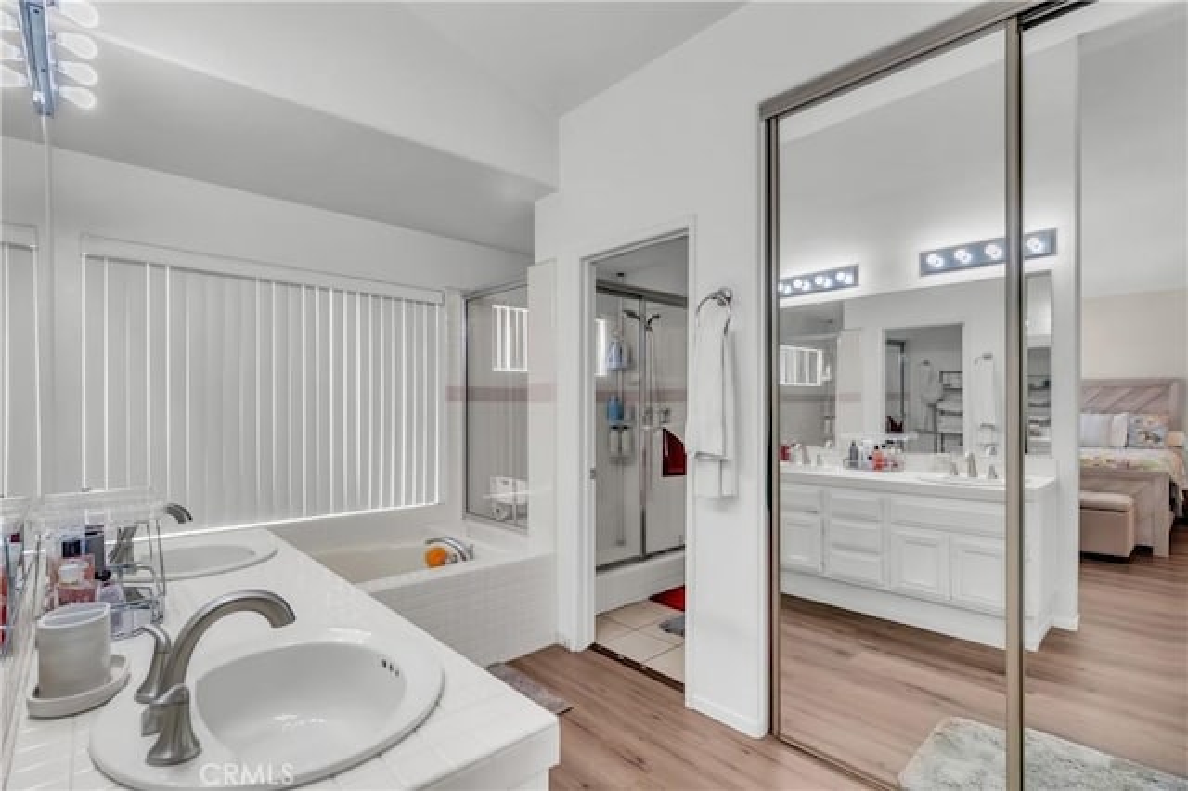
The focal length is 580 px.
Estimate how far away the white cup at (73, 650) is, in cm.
99.5
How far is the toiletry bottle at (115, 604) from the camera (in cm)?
130.0
